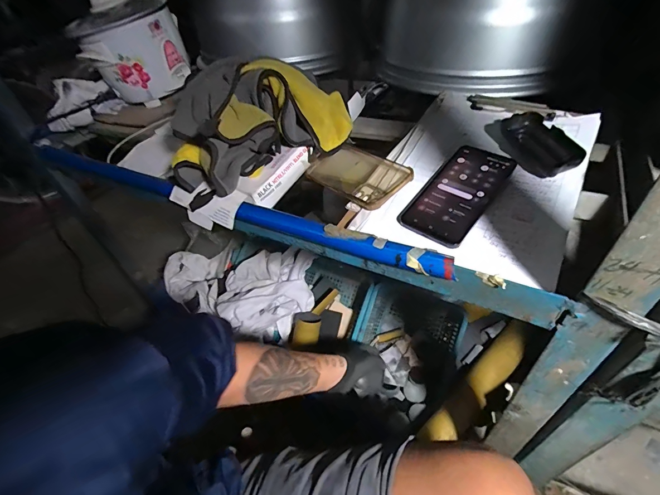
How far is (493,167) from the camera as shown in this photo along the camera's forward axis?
16.77 inches

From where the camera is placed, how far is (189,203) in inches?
18.34

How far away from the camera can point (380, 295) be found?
891 mm

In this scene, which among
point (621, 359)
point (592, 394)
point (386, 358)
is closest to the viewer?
point (621, 359)

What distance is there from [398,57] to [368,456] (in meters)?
0.819

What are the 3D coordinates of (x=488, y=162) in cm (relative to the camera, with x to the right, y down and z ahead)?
(20.7, -11.1, 43.3)

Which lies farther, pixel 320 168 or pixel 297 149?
pixel 320 168

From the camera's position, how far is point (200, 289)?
96.8cm

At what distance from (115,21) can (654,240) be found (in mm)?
849

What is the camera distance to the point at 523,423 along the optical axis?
445mm

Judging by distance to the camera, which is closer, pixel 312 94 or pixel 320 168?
pixel 312 94

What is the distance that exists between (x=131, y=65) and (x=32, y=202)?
1.598m

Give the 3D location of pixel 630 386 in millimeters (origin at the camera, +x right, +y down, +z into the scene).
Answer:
(278, 128, 305)

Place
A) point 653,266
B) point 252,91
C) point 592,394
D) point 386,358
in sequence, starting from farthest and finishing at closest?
point 386,358 > point 252,91 > point 592,394 > point 653,266

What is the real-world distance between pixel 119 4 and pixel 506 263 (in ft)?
2.733

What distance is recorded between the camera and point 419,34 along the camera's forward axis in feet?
2.523

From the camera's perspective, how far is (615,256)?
9.56 inches

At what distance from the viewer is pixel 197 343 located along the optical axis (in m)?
0.366

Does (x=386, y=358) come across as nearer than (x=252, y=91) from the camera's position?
No

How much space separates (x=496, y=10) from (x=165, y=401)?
82.2 cm

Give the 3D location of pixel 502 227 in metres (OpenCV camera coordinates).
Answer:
(0.197, -0.023, 0.378)

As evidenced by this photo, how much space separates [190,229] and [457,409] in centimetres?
94.8

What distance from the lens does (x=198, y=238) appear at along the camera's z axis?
3.694 ft
